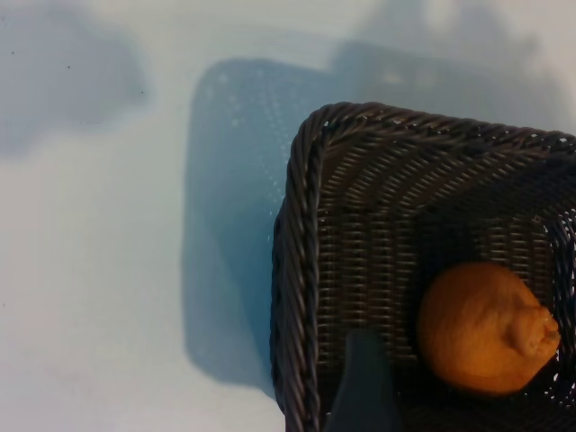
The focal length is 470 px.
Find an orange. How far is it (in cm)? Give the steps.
Position in the image: (486, 328)
Opposite edges: (436, 376), (527, 286)
Size in pixels = sqrt((527 - 436)^2 + (376 - 286)^2) = 128 px
Real size ≈ 8.0 cm
Distance from the camera = focal length * real size / size in pixels = 470 * 8.0 / 128 = 29.4 cm
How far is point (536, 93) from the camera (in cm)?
39.6
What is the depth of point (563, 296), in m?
0.356
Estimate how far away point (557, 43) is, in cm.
41.2
